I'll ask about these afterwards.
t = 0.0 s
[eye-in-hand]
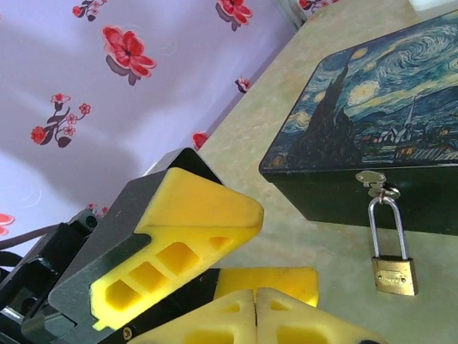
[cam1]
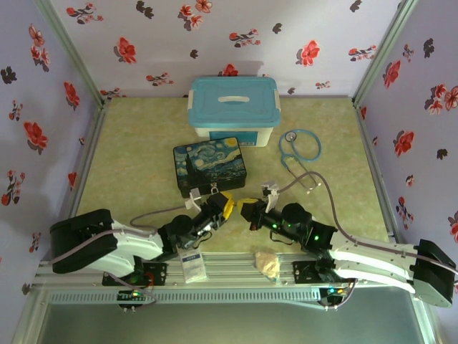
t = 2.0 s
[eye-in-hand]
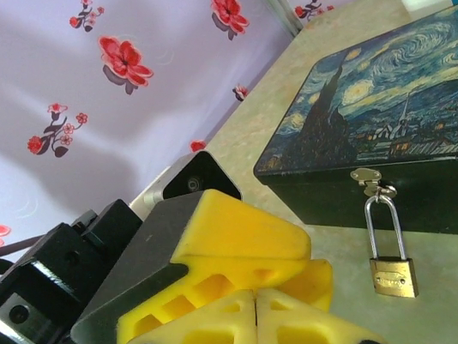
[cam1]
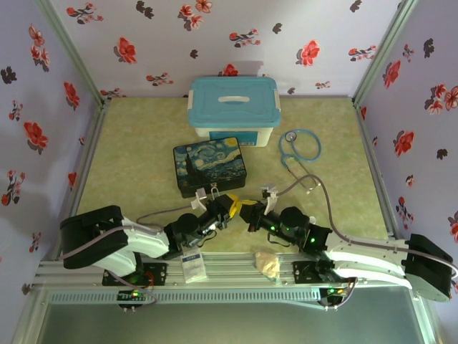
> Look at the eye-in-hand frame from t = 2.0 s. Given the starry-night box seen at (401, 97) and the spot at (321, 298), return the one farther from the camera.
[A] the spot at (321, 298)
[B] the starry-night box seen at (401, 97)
B
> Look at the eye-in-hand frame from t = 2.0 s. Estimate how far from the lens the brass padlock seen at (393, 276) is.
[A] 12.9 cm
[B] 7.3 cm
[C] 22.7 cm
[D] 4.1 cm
C
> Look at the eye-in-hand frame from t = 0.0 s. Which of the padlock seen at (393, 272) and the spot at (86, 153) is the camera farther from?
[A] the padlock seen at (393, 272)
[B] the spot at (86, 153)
B
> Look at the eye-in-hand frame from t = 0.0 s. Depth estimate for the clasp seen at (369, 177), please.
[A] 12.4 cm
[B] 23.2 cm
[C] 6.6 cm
B
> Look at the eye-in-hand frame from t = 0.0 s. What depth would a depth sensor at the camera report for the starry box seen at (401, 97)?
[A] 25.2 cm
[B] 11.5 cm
A
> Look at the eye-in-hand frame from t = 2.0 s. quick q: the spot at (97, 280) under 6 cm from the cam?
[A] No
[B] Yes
A
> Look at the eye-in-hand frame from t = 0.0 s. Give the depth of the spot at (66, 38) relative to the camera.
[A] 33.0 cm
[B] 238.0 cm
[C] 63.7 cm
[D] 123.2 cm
C
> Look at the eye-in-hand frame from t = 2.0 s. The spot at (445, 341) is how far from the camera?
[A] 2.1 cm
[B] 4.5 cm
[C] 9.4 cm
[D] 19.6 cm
D
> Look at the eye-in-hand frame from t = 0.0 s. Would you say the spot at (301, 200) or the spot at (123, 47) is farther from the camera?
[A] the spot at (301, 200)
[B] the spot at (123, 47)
B
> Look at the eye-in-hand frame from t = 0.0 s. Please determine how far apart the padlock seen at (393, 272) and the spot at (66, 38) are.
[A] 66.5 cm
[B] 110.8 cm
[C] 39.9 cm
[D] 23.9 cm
A
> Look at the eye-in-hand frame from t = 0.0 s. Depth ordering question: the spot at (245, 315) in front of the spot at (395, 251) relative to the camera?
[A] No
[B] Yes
B
